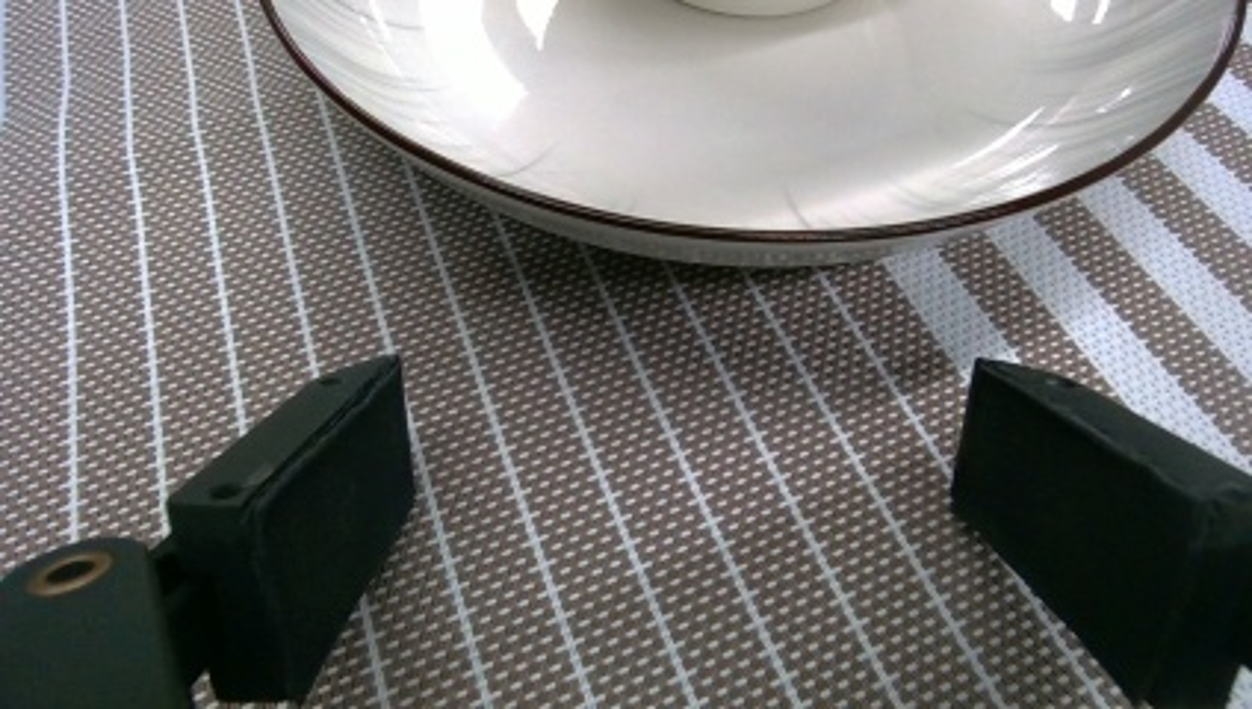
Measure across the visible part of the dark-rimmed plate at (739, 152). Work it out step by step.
Physical span ≈ 11.2 cm
Edges: (379, 134), (1167, 134)
Apparent span = 1167 − 379 = 788 px
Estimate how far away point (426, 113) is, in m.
0.118
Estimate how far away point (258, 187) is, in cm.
12.5
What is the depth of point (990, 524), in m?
0.088
